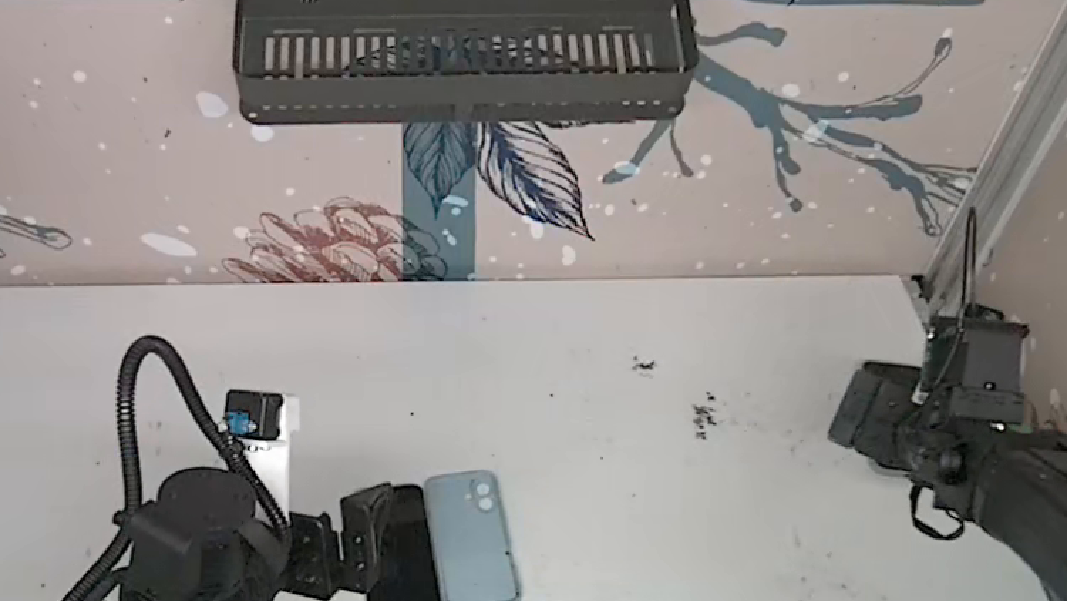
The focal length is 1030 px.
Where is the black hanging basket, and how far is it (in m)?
(367, 46), 1.102 m
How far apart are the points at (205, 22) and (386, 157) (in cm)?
24.8
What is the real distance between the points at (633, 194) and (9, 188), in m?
0.724
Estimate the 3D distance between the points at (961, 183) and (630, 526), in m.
0.571
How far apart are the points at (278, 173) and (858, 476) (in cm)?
70.7
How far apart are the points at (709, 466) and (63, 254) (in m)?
0.789
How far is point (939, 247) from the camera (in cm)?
125.0
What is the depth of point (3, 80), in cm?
108.1
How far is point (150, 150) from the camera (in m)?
1.149
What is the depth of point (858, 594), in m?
0.986
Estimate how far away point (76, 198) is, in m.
1.191
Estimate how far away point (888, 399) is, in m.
0.865
